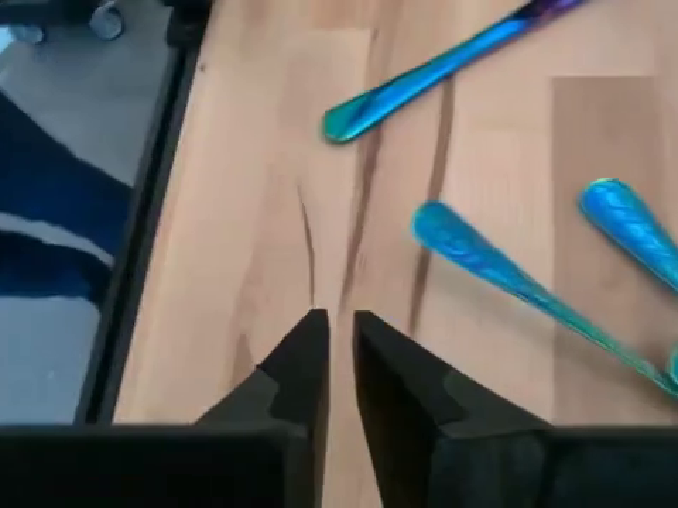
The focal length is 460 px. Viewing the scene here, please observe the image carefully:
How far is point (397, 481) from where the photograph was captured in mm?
76

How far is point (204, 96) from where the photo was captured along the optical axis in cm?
24.2

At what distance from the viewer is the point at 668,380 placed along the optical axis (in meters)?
0.18

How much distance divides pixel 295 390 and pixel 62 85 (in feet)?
5.49

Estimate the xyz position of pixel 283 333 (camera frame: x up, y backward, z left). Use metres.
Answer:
(-0.035, -0.200, 0.025)

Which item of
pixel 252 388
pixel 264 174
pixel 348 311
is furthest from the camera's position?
pixel 264 174

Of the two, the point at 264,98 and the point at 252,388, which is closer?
the point at 252,388

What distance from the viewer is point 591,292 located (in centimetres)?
19.3

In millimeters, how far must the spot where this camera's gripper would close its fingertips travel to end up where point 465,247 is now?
105

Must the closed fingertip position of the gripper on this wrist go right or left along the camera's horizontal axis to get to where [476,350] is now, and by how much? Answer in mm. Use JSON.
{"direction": "right", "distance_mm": 54}

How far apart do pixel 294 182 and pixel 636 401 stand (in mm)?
164

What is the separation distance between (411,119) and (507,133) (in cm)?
4.4

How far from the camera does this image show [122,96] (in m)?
1.33

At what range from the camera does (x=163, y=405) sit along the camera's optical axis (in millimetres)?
198

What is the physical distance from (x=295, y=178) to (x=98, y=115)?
4.465 ft

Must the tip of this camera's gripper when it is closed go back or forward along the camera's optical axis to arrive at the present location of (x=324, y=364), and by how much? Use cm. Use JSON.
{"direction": "back", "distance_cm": 3.2}

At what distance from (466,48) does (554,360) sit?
14.8cm

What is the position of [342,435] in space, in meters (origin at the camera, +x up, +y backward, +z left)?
(-0.073, -0.186, -0.001)

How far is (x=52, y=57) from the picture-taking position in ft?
4.67

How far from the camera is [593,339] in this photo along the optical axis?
187 millimetres

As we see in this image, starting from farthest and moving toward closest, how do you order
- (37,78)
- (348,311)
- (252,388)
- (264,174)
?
(37,78) > (264,174) > (348,311) > (252,388)

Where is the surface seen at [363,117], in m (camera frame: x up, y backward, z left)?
(0.065, -0.221, -0.011)

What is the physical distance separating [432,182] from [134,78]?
140.3 centimetres

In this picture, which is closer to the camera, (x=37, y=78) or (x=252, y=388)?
(x=252, y=388)

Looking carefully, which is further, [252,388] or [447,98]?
[447,98]

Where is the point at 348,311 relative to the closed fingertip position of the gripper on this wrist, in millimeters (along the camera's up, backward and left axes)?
(-7, -91, -2)

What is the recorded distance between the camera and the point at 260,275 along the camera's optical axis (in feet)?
0.69
